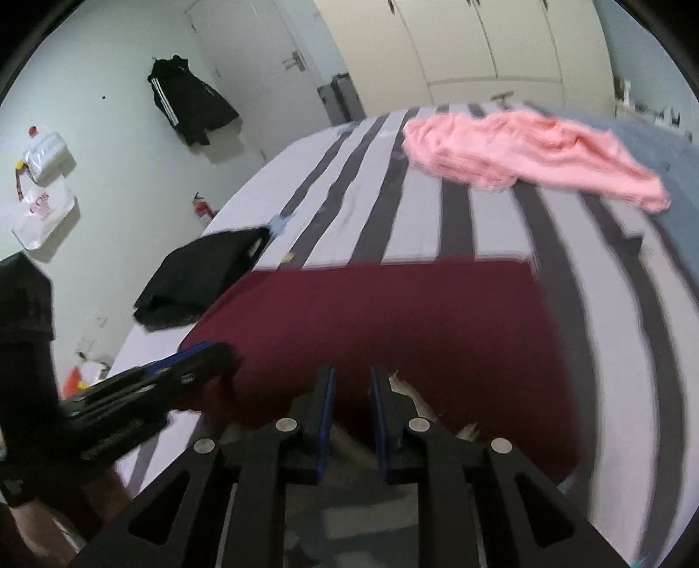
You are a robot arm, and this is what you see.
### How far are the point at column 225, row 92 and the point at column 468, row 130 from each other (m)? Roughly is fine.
Best guess: 2.43m.

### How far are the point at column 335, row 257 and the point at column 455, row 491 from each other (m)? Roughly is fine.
Best guess: 0.30m.

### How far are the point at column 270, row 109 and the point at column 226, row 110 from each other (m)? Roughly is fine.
Best guess: 0.39m.

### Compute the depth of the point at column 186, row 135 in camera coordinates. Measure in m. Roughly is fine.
1.45m from the camera.

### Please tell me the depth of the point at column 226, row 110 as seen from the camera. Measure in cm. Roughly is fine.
The depth is 167cm.

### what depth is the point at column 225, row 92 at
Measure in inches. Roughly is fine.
I'd estimate 66in.

